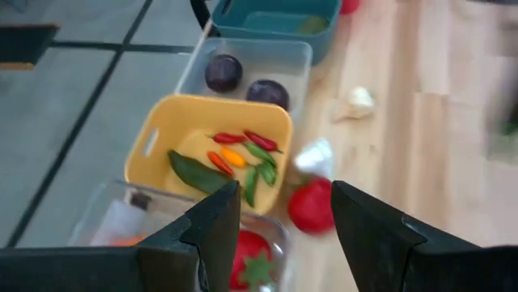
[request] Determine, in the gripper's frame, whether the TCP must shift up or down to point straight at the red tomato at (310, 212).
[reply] down
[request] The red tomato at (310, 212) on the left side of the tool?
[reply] no
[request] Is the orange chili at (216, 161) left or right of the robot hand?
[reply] left
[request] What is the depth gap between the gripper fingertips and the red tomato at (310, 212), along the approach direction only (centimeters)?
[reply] 15.4 cm
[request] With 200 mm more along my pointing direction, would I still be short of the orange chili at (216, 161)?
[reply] yes
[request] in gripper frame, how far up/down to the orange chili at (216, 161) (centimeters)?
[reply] down by 9.7 cm
